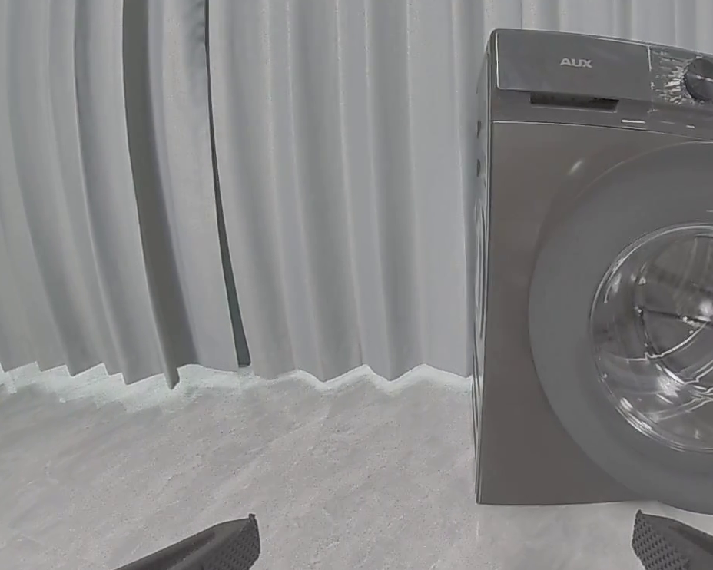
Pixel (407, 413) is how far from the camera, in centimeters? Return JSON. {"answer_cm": 105.8}
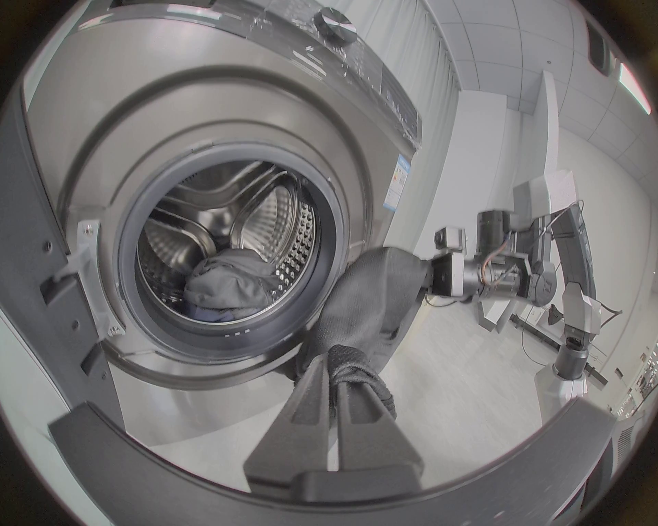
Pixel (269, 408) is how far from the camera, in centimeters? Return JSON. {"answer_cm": 40.8}
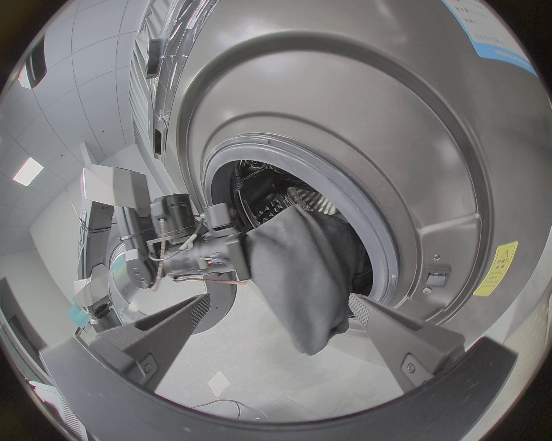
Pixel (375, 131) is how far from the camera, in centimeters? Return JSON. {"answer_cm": 6.2}
